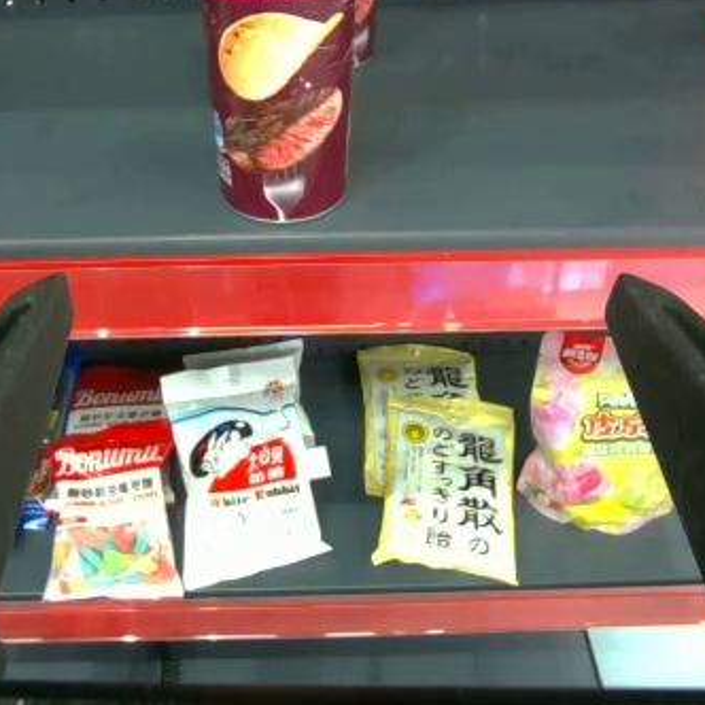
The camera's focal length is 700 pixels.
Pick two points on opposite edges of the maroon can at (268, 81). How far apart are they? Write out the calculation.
True span ≈ 5.9 cm
Endpoints: (211, 81), (349, 81)
Apparent span = 349 - 211 = 138 px
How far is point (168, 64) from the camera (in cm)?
48.2
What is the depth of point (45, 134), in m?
0.41
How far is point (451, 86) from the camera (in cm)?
44.3
